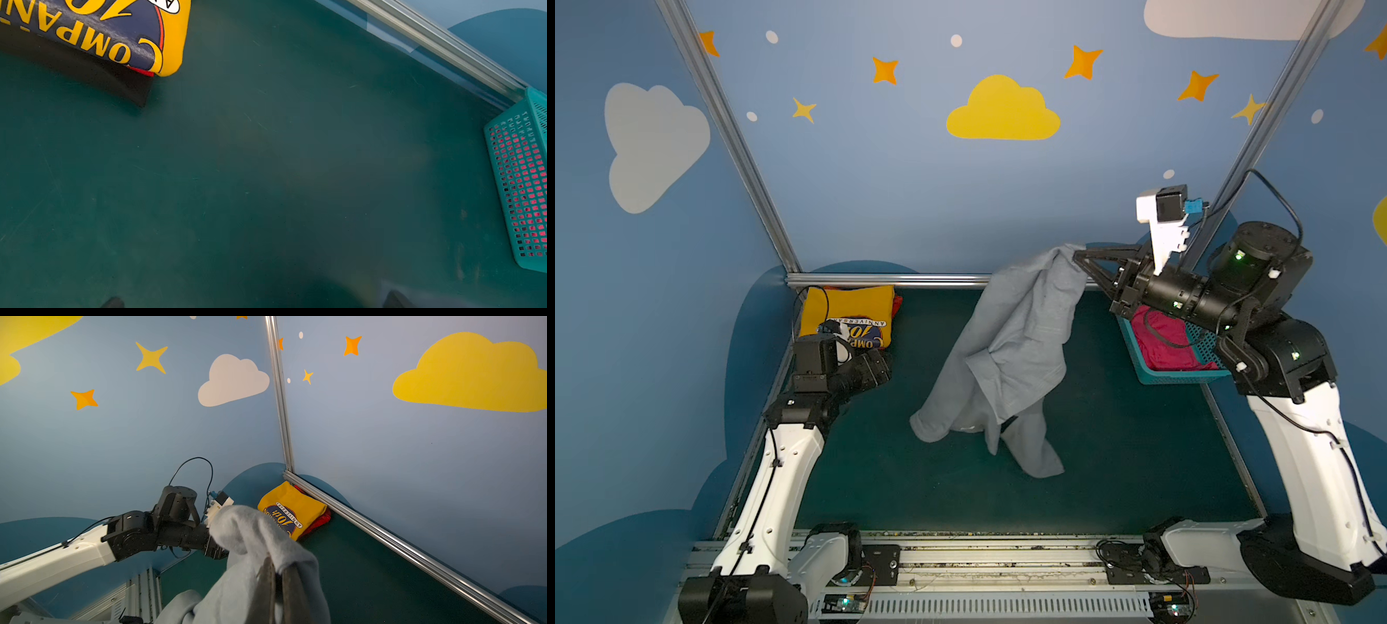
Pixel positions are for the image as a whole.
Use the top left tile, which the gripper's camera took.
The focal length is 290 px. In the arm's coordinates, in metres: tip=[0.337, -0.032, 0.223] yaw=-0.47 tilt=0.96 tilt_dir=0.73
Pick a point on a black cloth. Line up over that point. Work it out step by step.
Black cloth: at (120, 86)
Where the gripper would land: (143, 277)
Gap right in the image ~ -0.046 m
Gap up in the image ~ 0.158 m
Image right, in the arm's axes = (cos(yaw), sin(yaw)) = (cos(-0.47), sin(-0.47)) = (0.892, -0.453)
Image up, in the arm's axes = (-sin(yaw), cos(yaw)) = (0.453, 0.892)
Move = gap right * image right + gap up * image up = -0.046 * (0.892, -0.453) + 0.158 * (0.453, 0.892) = (0.031, 0.162) m
New position = tip + move = (0.337, -0.032) + (0.031, 0.162) = (0.368, 0.130) m
Length of the move = sqrt(0.031**2 + 0.162**2) = 0.165 m
Lined up before the move (within 0.02 m)? 0.165 >= 0.02, so no
